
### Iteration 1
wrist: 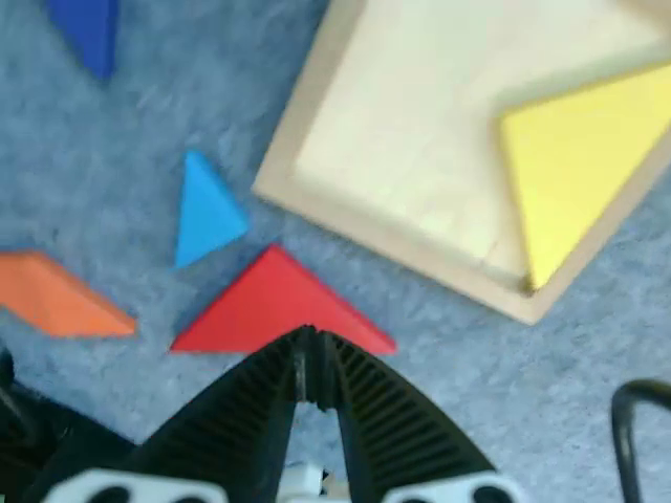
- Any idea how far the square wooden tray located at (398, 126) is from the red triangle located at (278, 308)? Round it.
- About 8 centimeters
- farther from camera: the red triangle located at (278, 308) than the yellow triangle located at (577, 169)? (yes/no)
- Yes

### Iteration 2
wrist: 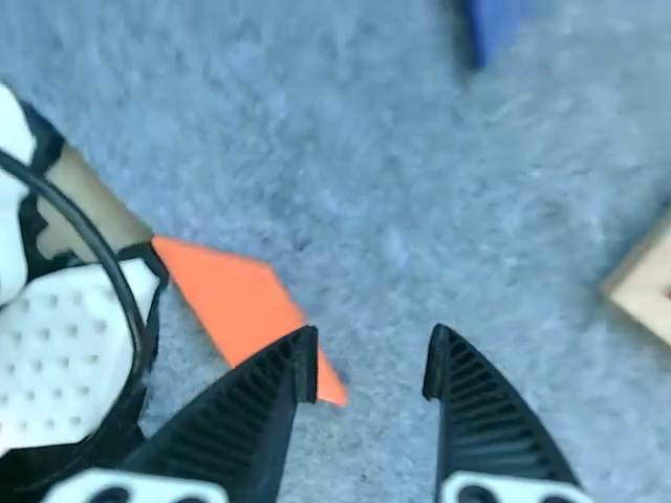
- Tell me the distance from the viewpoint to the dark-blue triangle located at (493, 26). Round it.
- About 12 centimeters
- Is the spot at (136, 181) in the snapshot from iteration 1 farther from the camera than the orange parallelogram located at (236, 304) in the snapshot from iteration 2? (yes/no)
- Yes
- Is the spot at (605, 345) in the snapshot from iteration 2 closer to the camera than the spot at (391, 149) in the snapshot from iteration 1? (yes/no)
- Yes
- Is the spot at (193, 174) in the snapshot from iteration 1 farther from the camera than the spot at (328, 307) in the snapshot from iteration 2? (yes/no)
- Yes
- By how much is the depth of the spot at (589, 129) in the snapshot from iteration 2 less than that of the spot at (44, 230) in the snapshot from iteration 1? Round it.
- 5 centimeters
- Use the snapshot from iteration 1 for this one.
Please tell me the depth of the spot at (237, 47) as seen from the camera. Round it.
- About 15 centimeters
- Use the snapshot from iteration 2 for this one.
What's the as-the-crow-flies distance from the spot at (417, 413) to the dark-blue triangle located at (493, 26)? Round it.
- About 11 centimeters
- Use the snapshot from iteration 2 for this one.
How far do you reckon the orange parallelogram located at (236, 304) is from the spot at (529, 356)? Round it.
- About 9 centimeters
